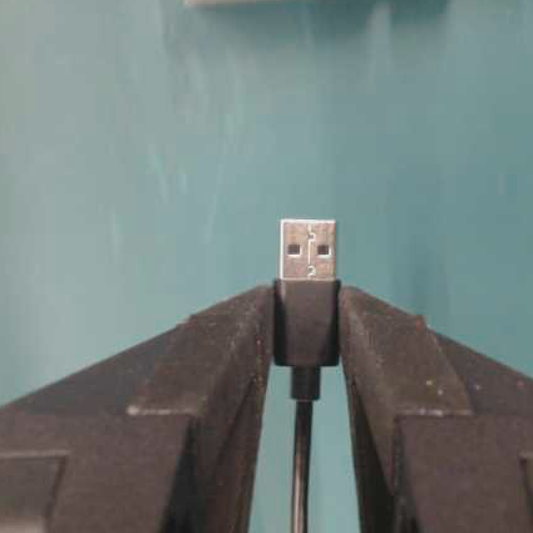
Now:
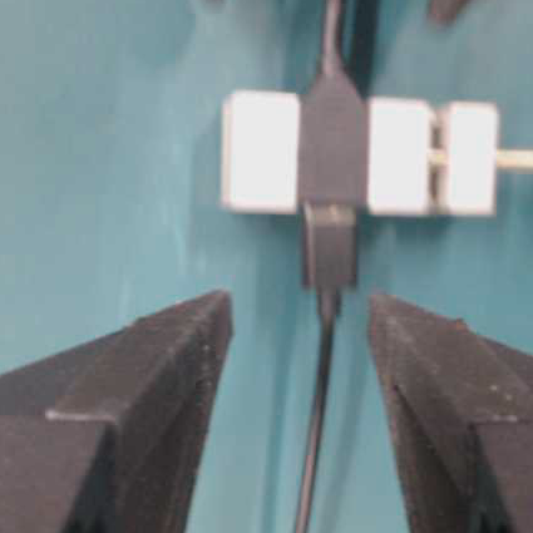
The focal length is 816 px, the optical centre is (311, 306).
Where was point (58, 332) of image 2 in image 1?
[51, 213]
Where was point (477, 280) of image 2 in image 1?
[493, 68]
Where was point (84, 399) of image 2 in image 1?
on the gripper
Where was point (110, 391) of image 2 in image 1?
on the gripper
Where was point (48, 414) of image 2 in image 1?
on the gripper
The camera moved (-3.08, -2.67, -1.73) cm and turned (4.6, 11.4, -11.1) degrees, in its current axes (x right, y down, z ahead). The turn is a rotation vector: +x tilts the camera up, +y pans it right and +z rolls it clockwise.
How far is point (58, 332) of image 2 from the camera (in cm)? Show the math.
Same point in image 1: (51, 213)
Lens distortion: small
Without the rotation = (51, 213) rotated by (-4.6, -11.4, 11.1) degrees = (-119, 205)
Disparity in x = -119 - 58 = -177 px
Pixels from centre = -119 - 311 = -430 px
Depth = (focal length · move right - pixels from centre · move ahead) / disparity = (816 · (-3.08) - (-430) · (-1.73)) / (-177) = (-2513.28 - 743.9) / (-177) = -3257.18 / (-177) = 18.4 cm
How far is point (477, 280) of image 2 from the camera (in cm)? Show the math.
Same point in image 1: (493, 68)
Lens distortion: small
Without the rotation = (493, 68) rotated by (-4.6, -11.4, 11.1) degrees = (361, 165)
Disparity in x = 361 - 477 = -116 px
Pixels from centre = 361 - 311 = 50 px
Depth = (focal length · move right - pixels from centre · move ahead) / disparity = (816 · (-3.08) - 50 · (-1.73)) / (-116) = (-2513.28 - (-86.5)) / (-116) = -2426.78 / (-116) = 20.9 cm
